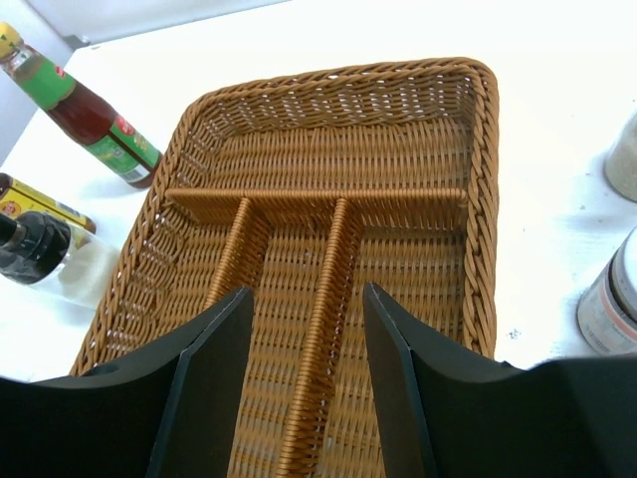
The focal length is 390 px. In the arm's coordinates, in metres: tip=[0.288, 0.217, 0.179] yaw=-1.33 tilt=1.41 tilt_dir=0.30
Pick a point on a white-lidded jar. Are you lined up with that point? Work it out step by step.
White-lidded jar: at (607, 309)
Going straight down, the gripper lands at: (390, 374)
Gap right in the image ≈ 0.127 m
Gap up in the image ≈ 0.012 m
Image right, in the arm's axes = (cos(yaw), sin(yaw)) = (cos(-1.33), sin(-1.33)) = (0.238, -0.971)
Image up, in the arm's axes = (-sin(yaw), cos(yaw)) = (0.971, 0.238)
Move = gap right × image right + gap up × image up = 0.127 × (0.238, -0.971) + 0.012 × (0.971, 0.238) = (0.042, -0.120) m
New position = tip + move = (0.288, 0.217) + (0.042, -0.120) = (0.330, 0.097) m
Length of the move = √(0.042² + (-0.120)²) = 0.127 m
Lined up (within 0.02 m)? 0.127 ≥ 0.02, so no
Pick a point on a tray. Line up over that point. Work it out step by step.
Tray: at (306, 203)
Going straight down, the gripper lands at: (390, 374)
Gap right in the image ≈ -0.042 m
Gap up in the image ≈ 0.122 m
Image right, in the arm's axes = (cos(yaw), sin(yaw)) = (cos(-1.33), sin(-1.33)) = (0.238, -0.971)
Image up, in the arm's axes = (-sin(yaw), cos(yaw)) = (0.971, 0.238)
Move = gap right × image right + gap up × image up = -0.042 × (0.238, -0.971) + 0.122 × (0.971, 0.238) = (0.108, 0.070) m
New position = tip + move = (0.288, 0.217) + (0.108, 0.070) = (0.396, 0.287) m
Length of the move = √(0.108² + 0.070²) = 0.129 m
Lined up already (within 0.02 m)? 0.129 ≥ 0.02, so no
